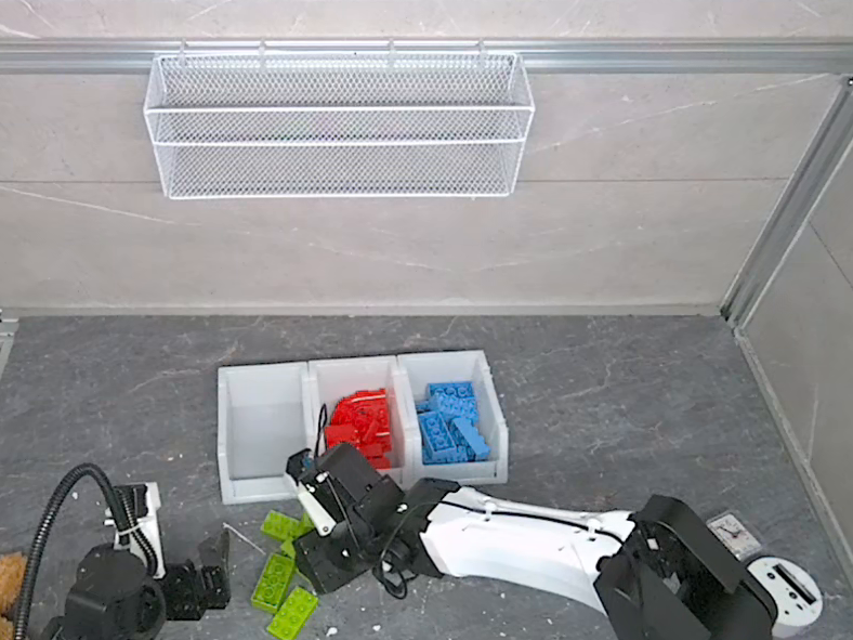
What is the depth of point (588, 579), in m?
0.543
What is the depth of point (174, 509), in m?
1.015
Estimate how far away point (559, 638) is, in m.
0.907
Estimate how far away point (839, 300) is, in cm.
104.2
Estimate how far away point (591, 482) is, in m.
1.050
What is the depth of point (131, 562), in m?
0.664
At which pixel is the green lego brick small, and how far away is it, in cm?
(290, 624), 90.8 cm
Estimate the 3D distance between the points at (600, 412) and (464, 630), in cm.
39.2
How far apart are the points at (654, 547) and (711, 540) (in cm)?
3.8
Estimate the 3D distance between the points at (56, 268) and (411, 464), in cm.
62.7
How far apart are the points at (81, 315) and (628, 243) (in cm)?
84.5
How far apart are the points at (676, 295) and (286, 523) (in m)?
0.735
